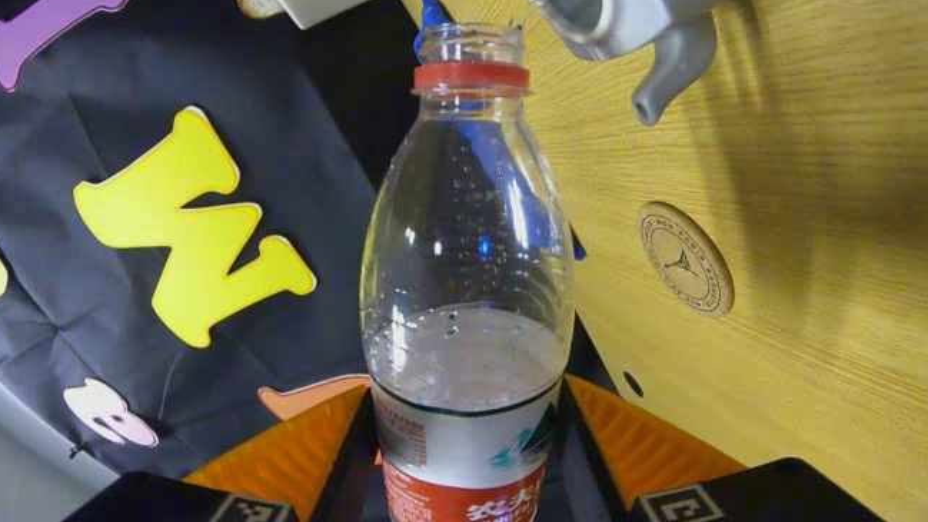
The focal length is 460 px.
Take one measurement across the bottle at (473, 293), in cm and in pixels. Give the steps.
Physical span ≈ 5.1 cm
Edges: (361, 293), (571, 293)
Span in pixels = 571 - 361 = 210 px
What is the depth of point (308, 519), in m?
0.065
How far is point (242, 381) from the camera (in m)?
0.671
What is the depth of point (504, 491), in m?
0.104
